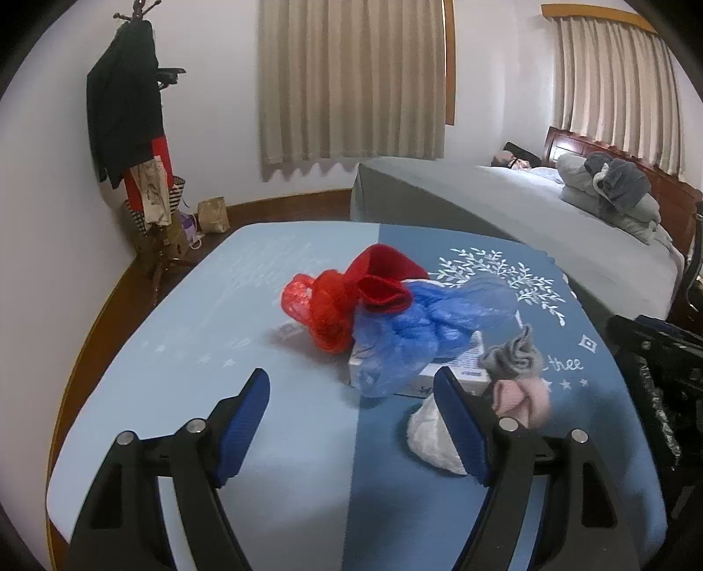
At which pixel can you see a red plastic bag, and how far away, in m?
(315, 307), 0.190 m

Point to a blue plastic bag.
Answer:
(417, 334)

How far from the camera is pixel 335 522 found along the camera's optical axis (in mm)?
119

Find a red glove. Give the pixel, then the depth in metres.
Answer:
(382, 280), 0.159 metres

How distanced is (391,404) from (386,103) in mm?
2200

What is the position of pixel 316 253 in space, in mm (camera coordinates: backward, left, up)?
(-382, 50, 67)

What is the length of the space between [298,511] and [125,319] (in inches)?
53.84

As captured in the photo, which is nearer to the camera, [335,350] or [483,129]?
[335,350]

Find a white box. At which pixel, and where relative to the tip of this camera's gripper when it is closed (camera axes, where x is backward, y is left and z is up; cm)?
(466,368), offset (-4.8, -8.4, -1.5)

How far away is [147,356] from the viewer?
217 mm

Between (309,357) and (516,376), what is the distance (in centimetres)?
16.7

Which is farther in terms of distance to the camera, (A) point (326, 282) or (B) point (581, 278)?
(B) point (581, 278)

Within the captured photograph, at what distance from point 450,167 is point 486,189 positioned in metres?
0.467

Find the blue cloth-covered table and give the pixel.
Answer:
[175, 352]

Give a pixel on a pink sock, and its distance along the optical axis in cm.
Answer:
[523,396], 14.5 cm

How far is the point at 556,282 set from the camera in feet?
1.080

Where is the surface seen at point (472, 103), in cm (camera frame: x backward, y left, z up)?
(-192.3, -119.0, 191.9)

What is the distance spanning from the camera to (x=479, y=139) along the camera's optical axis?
7.130 feet

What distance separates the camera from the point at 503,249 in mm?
409

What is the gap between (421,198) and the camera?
1049 millimetres

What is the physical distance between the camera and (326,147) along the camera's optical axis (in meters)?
1.789

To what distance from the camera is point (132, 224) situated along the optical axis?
3.788ft

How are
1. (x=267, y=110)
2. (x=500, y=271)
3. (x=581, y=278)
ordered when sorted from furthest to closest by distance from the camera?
(x=267, y=110)
(x=581, y=278)
(x=500, y=271)
